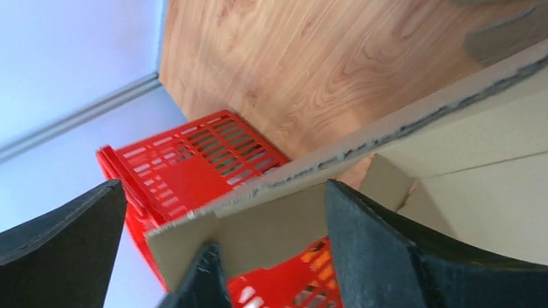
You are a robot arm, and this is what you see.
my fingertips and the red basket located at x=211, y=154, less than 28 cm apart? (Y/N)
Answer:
N
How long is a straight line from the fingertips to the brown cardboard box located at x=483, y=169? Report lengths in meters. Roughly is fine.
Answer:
approximately 0.30 m
